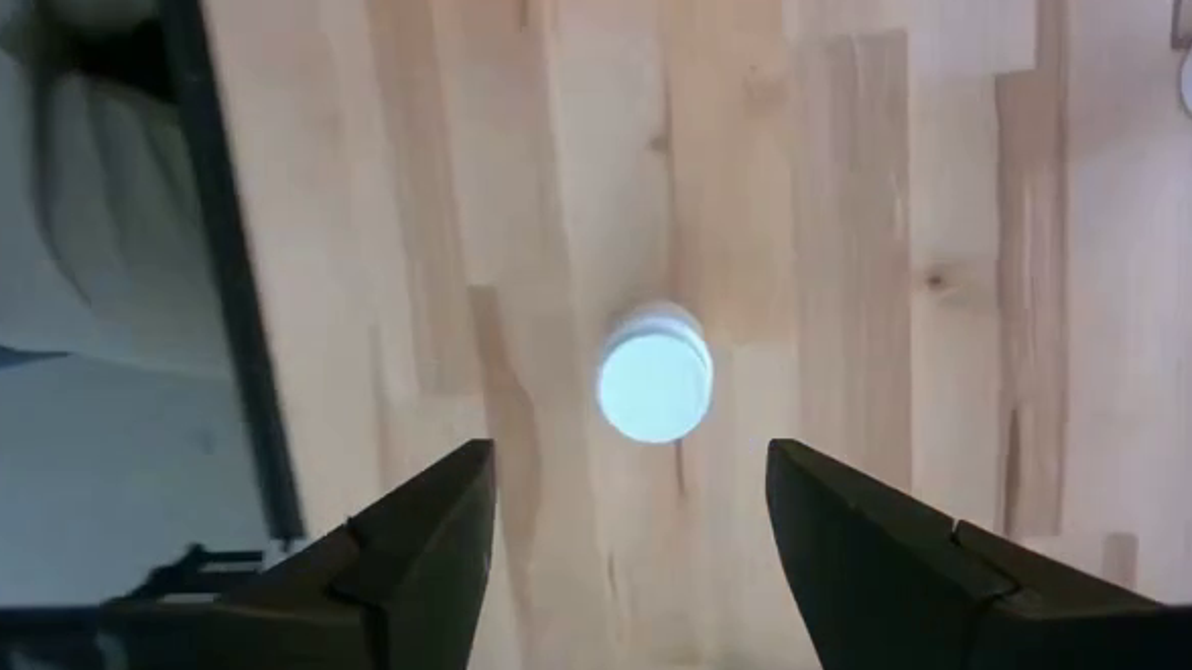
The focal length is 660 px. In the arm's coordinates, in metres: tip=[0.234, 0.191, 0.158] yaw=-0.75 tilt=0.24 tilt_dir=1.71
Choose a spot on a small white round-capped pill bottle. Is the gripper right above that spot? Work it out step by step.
Small white round-capped pill bottle: pixel (654, 382)
Spot straight below the gripper: (675, 355)
Gap right in the picture ≈ -0.006 m
Gap up in the picture ≈ -0.010 m
Picture right, in the arm's axes = (cos(yaw), sin(yaw)) = (cos(-0.75), sin(-0.75)) = (0.732, -0.682)
Picture up, in the arm's axes = (-sin(yaw), cos(yaw)) = (0.682, 0.732)
Move = gap right × picture right + gap up × picture up = -0.006 × (0.732, -0.682) + (-0.010) × (0.682, 0.732) = (-0.011, -0.003) m
New position = tip + move = (0.234, 0.191) + (-0.011, -0.003) = (0.223, 0.188) m
Length of the move = √((-0.011)² + (-0.003)²) = 0.011 m
Lined up (within 0.02 m)? 0.011 < 0.02, so yes
